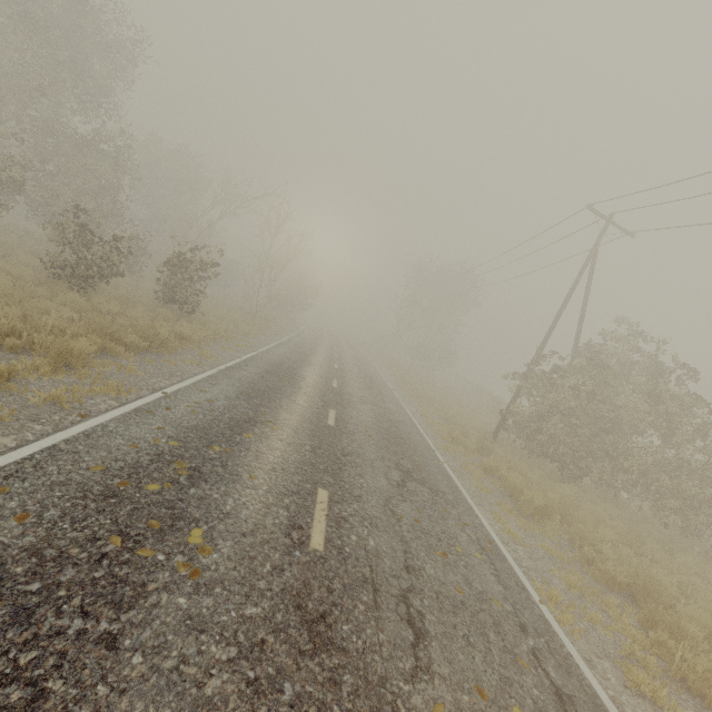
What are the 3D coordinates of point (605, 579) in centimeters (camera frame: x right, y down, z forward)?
(521, 466, 743)

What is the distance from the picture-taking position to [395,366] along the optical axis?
34.4 metres

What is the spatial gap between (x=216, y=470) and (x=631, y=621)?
7.64m

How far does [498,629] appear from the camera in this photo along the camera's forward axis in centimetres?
437

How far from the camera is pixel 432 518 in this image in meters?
6.50

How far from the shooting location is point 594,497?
1330 cm

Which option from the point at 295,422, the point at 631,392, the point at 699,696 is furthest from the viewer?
the point at 631,392

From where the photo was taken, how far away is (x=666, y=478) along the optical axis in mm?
11586

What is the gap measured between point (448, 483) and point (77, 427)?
7.68m

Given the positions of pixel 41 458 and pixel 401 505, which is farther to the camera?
pixel 401 505

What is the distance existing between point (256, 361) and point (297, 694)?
38.4 feet

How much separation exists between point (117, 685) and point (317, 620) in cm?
164

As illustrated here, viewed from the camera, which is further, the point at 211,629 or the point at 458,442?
the point at 458,442

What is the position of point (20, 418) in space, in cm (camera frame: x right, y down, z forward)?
(-470, 88, 499)

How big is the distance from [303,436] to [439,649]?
4747mm

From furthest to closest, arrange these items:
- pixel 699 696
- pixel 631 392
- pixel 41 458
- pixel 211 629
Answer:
pixel 631 392, pixel 699 696, pixel 41 458, pixel 211 629

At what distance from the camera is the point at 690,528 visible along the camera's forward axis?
1130 cm

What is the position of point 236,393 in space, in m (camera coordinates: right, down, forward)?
(-3.01, 0.94, 8.97)

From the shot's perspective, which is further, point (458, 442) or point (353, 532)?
point (458, 442)

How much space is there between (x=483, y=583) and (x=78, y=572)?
4.97m

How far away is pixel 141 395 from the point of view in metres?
7.16

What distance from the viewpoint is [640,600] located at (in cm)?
706

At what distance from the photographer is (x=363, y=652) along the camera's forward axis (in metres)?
3.25
